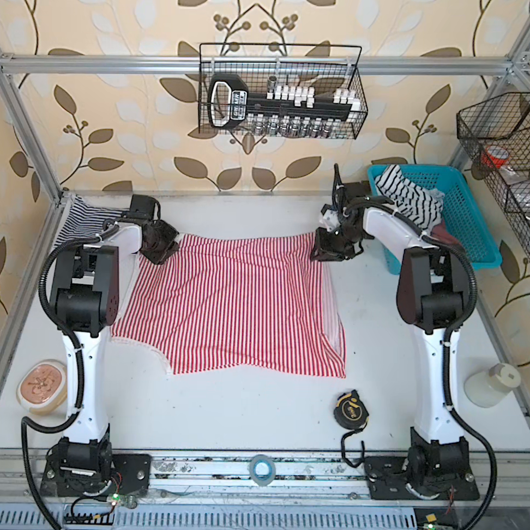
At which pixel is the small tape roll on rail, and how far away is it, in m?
(262, 463), 0.768 m
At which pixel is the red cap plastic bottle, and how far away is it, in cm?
(518, 180), 70.7 cm
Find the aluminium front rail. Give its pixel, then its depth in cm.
(515, 476), 76.7 cm
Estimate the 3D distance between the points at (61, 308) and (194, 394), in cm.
38.6
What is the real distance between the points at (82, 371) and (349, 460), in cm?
53.7
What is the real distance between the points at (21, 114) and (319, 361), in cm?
94.9
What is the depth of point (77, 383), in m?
0.628
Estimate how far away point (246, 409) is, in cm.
83.9
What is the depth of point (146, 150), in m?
1.141
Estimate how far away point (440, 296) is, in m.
0.642
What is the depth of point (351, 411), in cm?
80.2
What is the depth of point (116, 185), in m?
1.242
